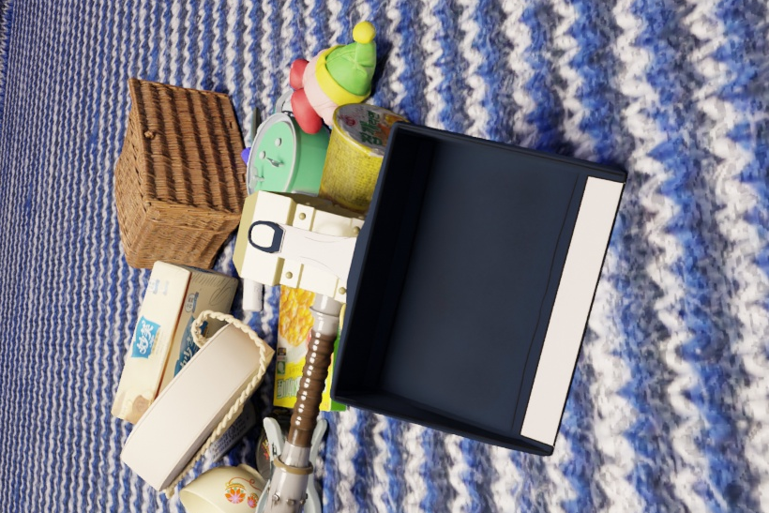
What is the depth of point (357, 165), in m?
0.84
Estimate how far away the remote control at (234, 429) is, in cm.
114.5
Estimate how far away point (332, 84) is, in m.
0.91
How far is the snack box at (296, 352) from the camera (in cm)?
99.3
